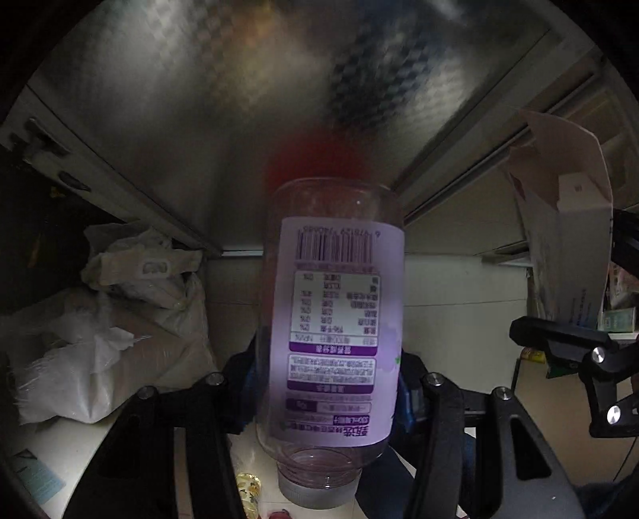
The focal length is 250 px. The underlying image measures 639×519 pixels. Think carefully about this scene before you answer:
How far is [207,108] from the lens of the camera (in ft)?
0.395

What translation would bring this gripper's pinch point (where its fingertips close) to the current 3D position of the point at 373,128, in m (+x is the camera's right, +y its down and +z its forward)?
(0.038, -0.139, 0.029)

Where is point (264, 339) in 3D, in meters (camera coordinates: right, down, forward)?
(-0.020, 0.025, 0.081)

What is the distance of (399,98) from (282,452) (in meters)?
0.196

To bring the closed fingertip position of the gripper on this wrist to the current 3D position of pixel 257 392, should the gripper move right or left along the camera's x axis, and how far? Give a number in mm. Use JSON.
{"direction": "left", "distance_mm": 24}

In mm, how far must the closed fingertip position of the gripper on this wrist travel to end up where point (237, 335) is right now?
566

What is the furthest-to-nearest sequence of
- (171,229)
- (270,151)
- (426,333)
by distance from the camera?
1. (426,333)
2. (171,229)
3. (270,151)

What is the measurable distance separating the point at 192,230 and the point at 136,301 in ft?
0.654

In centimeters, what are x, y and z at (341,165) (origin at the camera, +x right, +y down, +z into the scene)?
(1.8, -9.7, 21.7)

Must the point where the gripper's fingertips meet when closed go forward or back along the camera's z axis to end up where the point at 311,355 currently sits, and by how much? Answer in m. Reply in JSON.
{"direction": "back", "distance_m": 0.056}

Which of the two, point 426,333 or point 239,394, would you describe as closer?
point 239,394

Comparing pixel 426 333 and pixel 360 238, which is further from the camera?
pixel 426 333

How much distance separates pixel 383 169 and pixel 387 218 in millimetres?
162

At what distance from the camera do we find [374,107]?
5.30 inches

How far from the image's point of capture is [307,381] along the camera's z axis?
2.88 inches

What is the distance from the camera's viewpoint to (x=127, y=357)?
270mm

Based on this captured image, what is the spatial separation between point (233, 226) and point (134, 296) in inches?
9.53

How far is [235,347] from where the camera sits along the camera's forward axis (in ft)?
2.033

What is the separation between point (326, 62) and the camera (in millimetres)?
95

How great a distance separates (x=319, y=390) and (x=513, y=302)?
42.14 inches

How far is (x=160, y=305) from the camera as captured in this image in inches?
16.60

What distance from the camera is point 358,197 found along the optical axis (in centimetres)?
8.7

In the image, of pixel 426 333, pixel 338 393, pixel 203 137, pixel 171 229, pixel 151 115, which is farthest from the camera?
pixel 426 333

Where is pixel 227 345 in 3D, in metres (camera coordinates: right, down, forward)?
(-0.263, 0.215, 0.617)

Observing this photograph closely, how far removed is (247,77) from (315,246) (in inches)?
4.29

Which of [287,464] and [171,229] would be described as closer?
[287,464]

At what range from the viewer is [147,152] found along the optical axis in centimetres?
15.0
